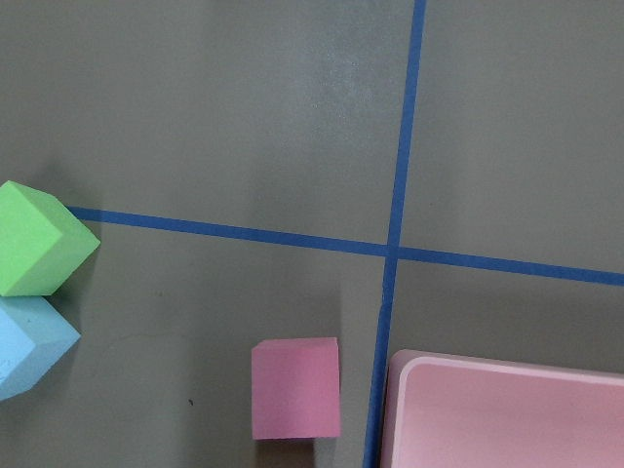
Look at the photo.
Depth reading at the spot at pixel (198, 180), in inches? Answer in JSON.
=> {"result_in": 15.2}
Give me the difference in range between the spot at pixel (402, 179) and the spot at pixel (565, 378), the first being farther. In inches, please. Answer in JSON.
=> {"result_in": 4.9}
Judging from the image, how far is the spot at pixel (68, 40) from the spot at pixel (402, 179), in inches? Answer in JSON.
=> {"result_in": 12.7}
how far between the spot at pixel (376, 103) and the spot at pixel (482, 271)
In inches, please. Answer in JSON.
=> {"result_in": 6.6}
